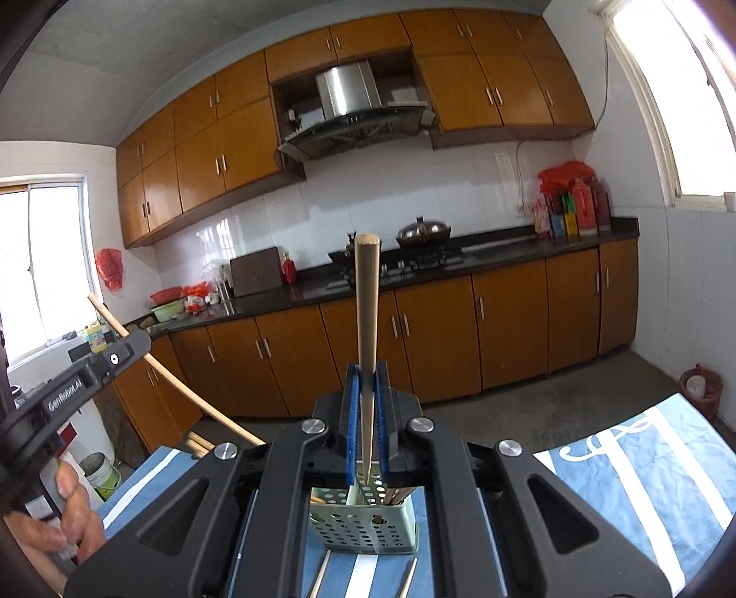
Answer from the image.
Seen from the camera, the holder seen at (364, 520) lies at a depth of 0.7 ft.
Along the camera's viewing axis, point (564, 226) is 4.8 ft out.
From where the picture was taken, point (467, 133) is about 4.4 ft away.
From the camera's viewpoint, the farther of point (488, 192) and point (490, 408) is point (488, 192).
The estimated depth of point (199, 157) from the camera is 4.7 ft.
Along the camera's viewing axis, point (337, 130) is 4.3 ft out.
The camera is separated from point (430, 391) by 4.7 ft.
